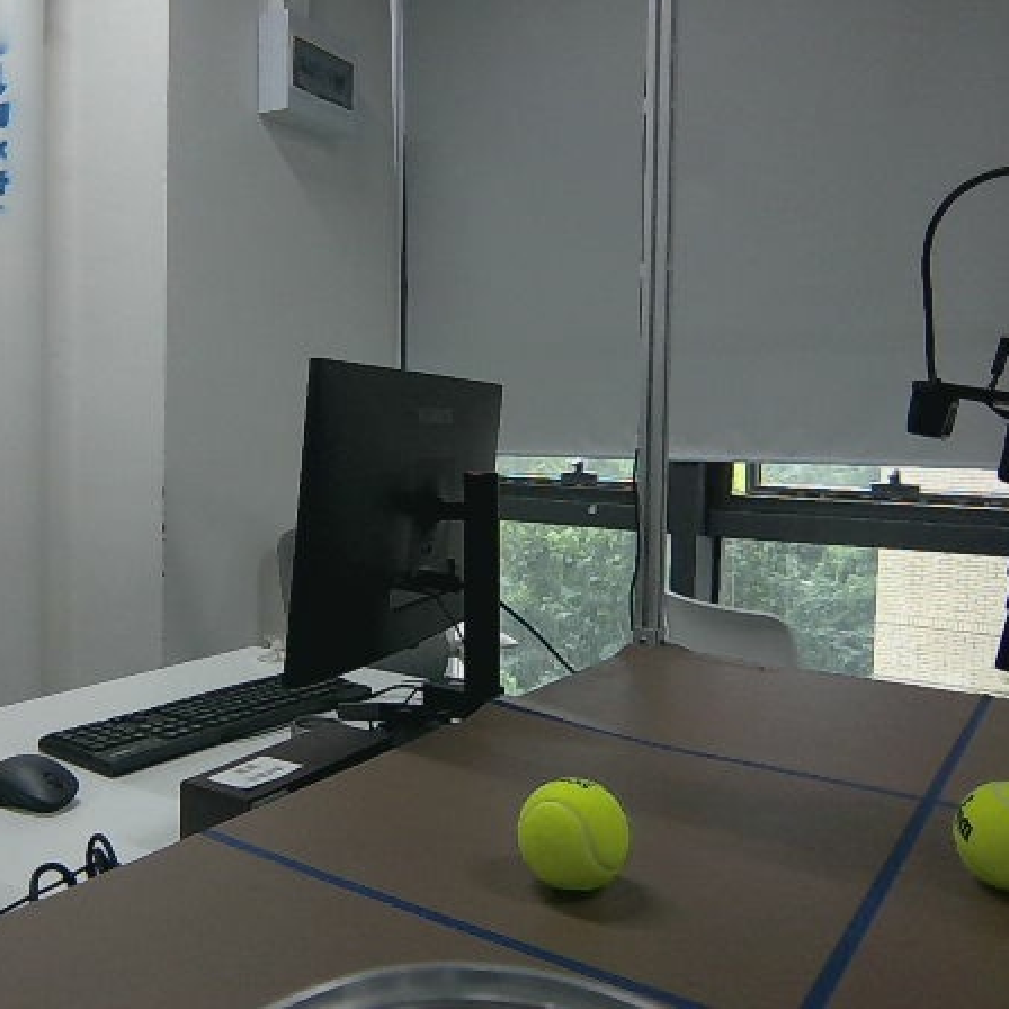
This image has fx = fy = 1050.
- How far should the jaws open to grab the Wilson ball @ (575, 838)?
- 6.8 cm
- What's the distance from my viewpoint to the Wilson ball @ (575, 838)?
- 62.9 cm
